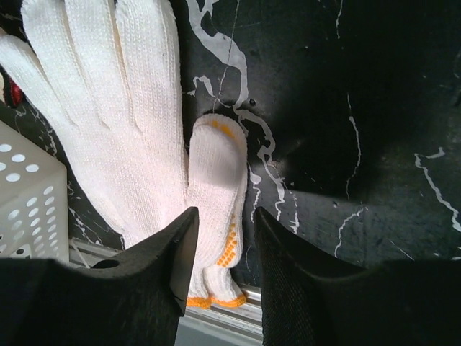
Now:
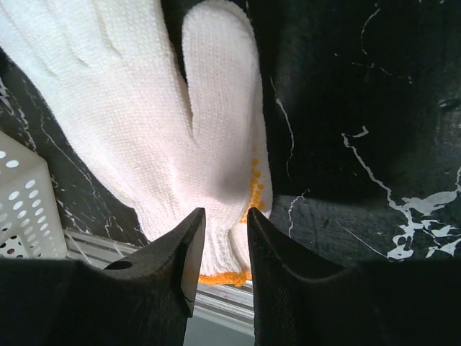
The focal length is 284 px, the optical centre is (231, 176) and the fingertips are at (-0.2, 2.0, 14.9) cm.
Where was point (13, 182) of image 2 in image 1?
[32, 188]
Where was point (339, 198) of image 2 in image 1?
[399, 218]
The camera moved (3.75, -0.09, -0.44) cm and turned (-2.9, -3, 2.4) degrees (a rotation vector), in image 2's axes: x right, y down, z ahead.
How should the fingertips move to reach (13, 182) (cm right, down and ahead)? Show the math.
Match in image 1: (32, 188)
Lens distortion: small
Corrected for the turn = (32, 188) rotated by (2.9, 3, -2.4) degrees = (54, 181)
Disparity in x = 54 - 13 = 41 px
Pixels from centre = 54 - 231 = -177 px
Depth = (focal length · move right - pixels from centre · move ahead) / disparity = (284 · 3.75 - (-177) · (-0.44)) / 41 = (1065 - 77.88) / 41 = 987.12 / 41 = 24.1 cm
Right of the camera ≈ -18.8 cm
Down from the camera ≈ 0.6 cm
From the fingertips = (right, down, depth) - fingertips = (-18.8, 0.6, 24.1) - (-0.2, 2.0, 14.9) = (-18.6, -1.4, 9.2) cm
Is that point where the fingertips would close? no
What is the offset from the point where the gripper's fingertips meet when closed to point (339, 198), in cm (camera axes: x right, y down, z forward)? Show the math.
Match in image 1: (399, 218)
Lens distortion: small
Corrected for the turn = (399, 218) rotated by (2.9, 3, -2.4) degrees = (420, 197)
Disparity in x = 420 - 339 = 81 px
Pixels from centre = 420 - 231 = 189 px
Depth = (focal length · move right - pixels from centre · move ahead) / disparity = (284 · 3.75 - 189 · (-0.44)) / 81 = (1065 - (-83.16)) / 81 = 1148.16 / 81 = 14.2 cm
Right of the camera = (x - centre x) · depth / focal length = (339 - 231) · 14.2 / 284 = 5.4 cm
Down from the camera = (y - centre y) · depth / focal length = (198 - 176) · 14.2 / 284 = 1.1 cm
From the fingertips = (right, down, depth) - fingertips = (5.4, 1.1, 14.2) - (-0.2, 2.0, 14.9) = (5.6, -0.9, -0.7) cm
Is that point where the fingertips would close? no
